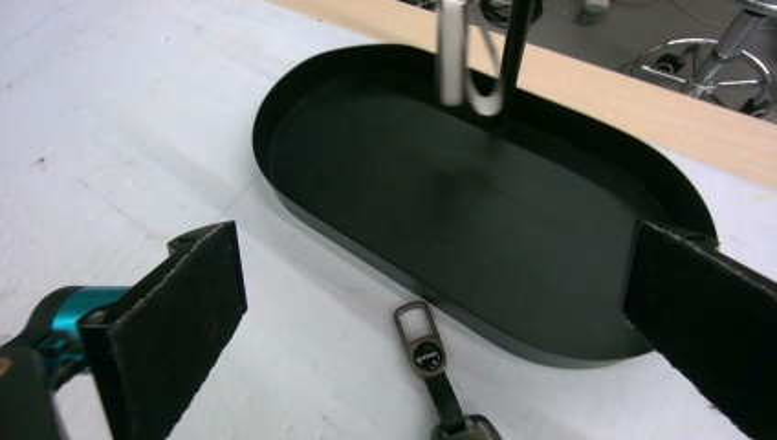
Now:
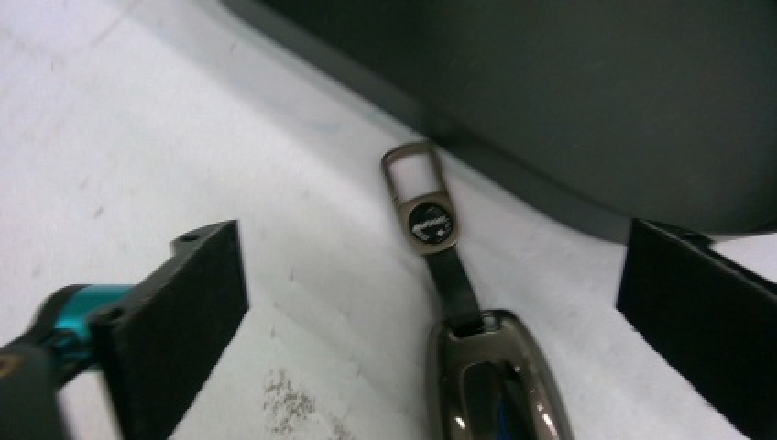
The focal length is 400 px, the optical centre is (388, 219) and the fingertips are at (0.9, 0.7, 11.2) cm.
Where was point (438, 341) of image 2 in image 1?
[436, 438]
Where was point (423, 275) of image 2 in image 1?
[424, 392]
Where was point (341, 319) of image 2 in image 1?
[369, 427]
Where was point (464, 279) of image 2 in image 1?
[452, 394]
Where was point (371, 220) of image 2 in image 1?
[388, 355]
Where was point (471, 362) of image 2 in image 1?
out of view
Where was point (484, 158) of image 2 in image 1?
[458, 312]
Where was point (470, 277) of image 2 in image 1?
[455, 393]
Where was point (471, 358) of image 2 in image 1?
out of view
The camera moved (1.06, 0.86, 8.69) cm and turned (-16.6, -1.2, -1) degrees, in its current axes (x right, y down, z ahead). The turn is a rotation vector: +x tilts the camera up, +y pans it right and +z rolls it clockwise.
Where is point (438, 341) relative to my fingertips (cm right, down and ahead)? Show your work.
Match in image 1: (436, 438)
Lens distortion: small
Without the rotation = (436, 438) rotated by (16.6, 1.2, 1) degrees = (437, 306)
Parallax in y = 306 − 341 = -35 px
Pixels from centre = 306 − 219 = 87 px
Depth = (focal length × move down − pixels from centre × move ahead) ÷ parallax = (400 × 0.86 − 87 × 8.69) ÷ (-35) = (344 − 756.03) ÷ (-35) = -412.03 ÷ (-35) = 11.8 cm
Right of the camera = (x − centre x) × depth ÷ focal length = (438 − 388) × 11.8 ÷ 400 = 1.5 cm
Down from the camera = (y − centre y) × depth ÷ focal length = (341 − 219) × 11.8 ÷ 400 = 3.6 cm
Offset = (right, down, depth) − fingertips = (1.5, 3.6, 11.8) − (0.9, 0.7, 11.2) = (0.6, 2.9, 0.6) cm
Between the fingers? no
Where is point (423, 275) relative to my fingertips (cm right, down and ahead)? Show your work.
Match in image 1: (424, 392)
Lens distortion: small
Without the rotation = (424, 392) rotated by (16.6, 1.2, 1) degrees = (428, 267)
Parallax in y = 267 − 275 = -8 px, too small to triangulate
Estimated depth ≈ 14.5 cm
Right of the camera = (x − centre x) × depth ÷ focal length = (423 − 388) × 14.5 ÷ 400 = 1.3 cm
Down from the camera = (y − centre y) × depth ÷ focal length = (275 − 219) × 14.5 ÷ 400 = 2.0 cm
Offset = (right, down, depth) − fingertips = (1.3, 2.0, 14.5) − (0.9, 0.7, 11.2) = (0.4, 1.3, 3.3) cm
Between the fingers? no
